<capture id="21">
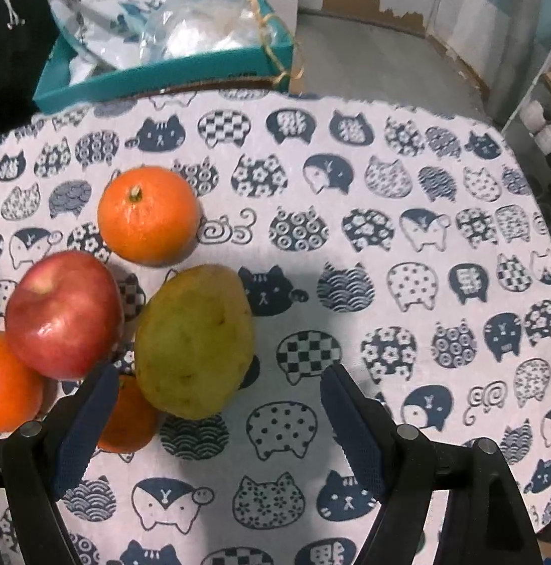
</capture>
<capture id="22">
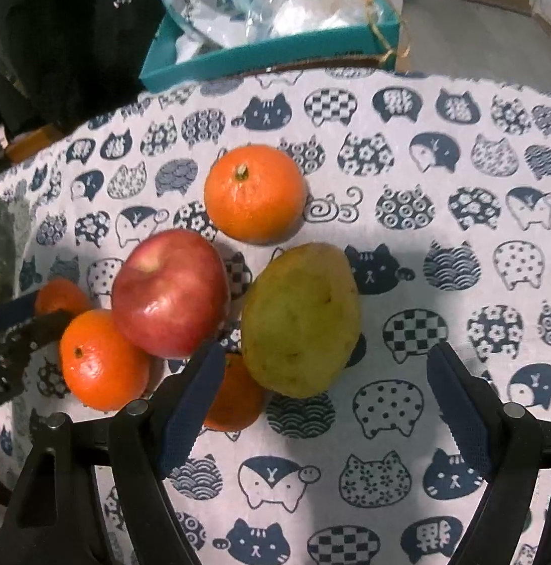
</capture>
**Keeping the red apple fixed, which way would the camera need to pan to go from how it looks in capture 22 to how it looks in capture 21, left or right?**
right

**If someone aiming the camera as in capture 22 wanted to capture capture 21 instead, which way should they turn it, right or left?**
right

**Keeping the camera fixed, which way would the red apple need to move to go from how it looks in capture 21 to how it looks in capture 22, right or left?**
right

